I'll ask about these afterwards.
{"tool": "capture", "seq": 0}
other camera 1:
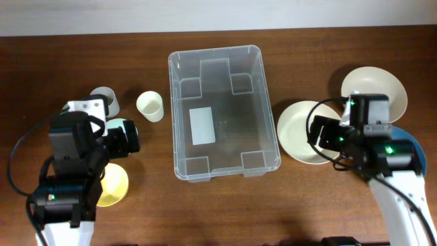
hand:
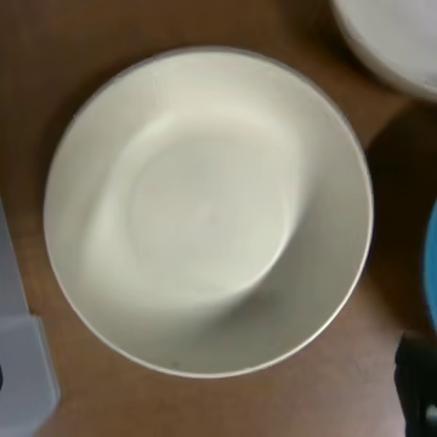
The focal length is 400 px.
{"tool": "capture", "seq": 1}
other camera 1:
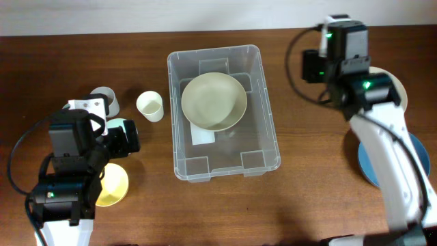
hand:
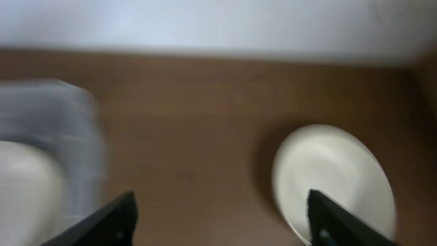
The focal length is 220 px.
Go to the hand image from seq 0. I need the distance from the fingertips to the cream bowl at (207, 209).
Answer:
About 20.1 cm
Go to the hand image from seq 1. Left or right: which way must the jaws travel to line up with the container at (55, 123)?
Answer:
Left
